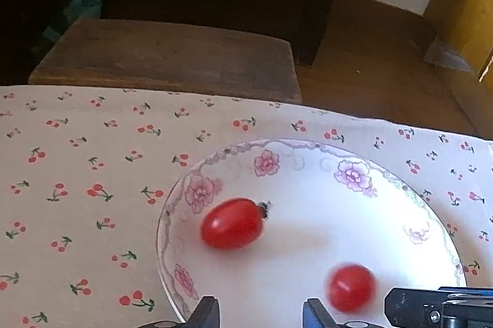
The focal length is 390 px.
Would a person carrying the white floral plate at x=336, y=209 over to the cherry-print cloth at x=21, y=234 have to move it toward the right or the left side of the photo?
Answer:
Left
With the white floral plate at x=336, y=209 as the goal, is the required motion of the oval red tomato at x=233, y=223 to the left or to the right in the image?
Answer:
Right
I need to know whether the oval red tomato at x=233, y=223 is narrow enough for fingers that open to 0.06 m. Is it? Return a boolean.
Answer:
True
